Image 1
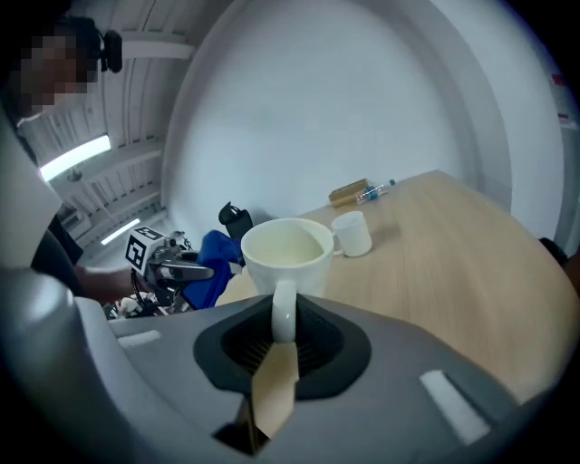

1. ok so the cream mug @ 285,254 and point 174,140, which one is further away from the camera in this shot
Point 174,140.
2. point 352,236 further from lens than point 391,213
No.
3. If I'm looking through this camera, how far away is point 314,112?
0.651 m.
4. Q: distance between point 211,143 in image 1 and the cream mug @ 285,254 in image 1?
1.549 m.
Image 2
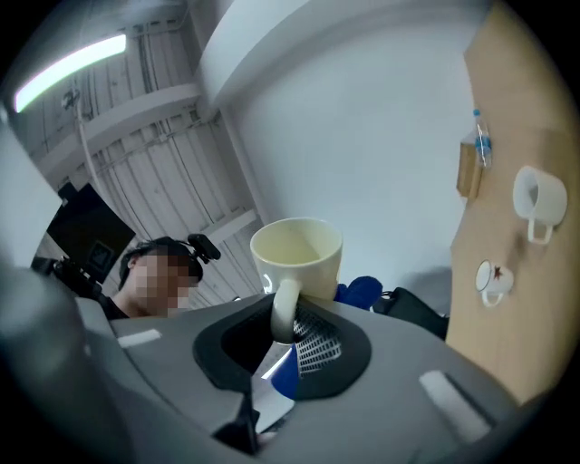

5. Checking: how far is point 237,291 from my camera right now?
2.143 m.
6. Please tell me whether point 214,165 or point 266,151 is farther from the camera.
Point 214,165.
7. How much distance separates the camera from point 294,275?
0.101 m.
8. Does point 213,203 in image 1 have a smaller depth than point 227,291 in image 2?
Yes.
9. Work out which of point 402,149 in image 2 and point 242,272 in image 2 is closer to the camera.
Point 402,149 in image 2.
